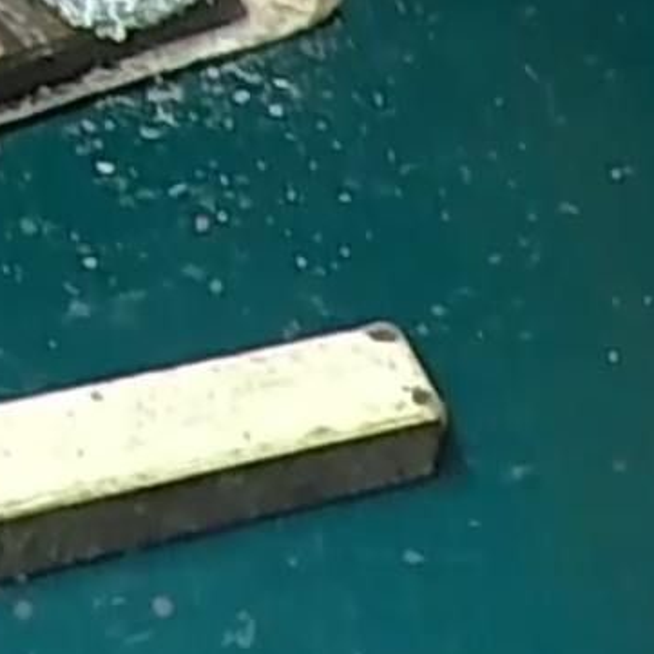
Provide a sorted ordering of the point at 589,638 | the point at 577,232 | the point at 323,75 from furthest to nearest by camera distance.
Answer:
the point at 323,75 → the point at 577,232 → the point at 589,638

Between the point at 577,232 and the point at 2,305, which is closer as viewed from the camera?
the point at 2,305

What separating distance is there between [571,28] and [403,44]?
49 mm

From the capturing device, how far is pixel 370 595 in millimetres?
255

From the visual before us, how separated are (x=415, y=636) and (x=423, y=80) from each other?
0.576 ft

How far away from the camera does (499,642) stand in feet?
0.820

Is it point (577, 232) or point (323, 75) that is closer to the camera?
point (577, 232)

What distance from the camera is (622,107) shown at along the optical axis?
14.81 inches

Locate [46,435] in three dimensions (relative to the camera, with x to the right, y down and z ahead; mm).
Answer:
(-50, 19, 252)

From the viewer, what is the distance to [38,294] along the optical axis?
30.7 centimetres

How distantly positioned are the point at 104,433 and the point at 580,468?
0.314 ft

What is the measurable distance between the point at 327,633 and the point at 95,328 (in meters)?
0.089

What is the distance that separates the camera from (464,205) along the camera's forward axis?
0.340 m

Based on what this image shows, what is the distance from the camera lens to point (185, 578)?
253mm

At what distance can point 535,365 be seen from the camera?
304 millimetres

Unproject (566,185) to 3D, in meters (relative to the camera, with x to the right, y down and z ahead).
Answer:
(0.059, -0.034, 0.351)

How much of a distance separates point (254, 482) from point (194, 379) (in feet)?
0.077

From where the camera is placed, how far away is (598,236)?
338 millimetres

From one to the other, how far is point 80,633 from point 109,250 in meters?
0.102

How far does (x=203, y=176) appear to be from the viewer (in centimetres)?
34.1

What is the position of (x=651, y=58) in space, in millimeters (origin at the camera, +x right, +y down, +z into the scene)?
(89, -74, 396)

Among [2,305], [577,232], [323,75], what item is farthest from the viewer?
[323,75]

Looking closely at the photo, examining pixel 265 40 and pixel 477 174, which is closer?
pixel 477 174
